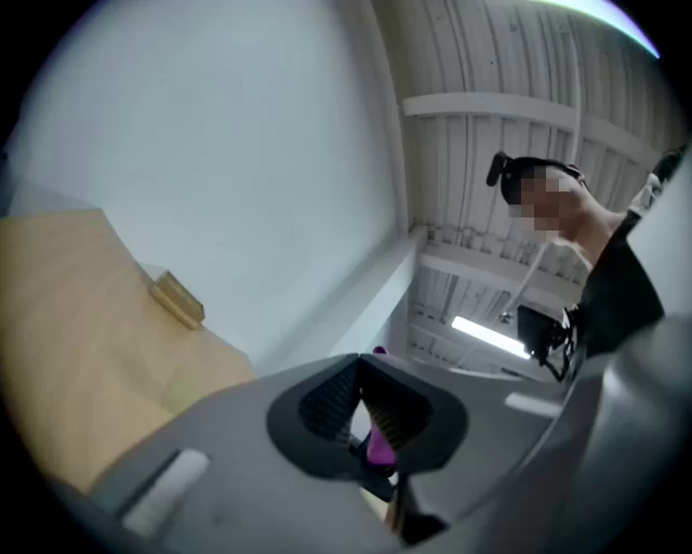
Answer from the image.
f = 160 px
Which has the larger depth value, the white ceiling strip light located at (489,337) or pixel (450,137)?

The white ceiling strip light located at (489,337).

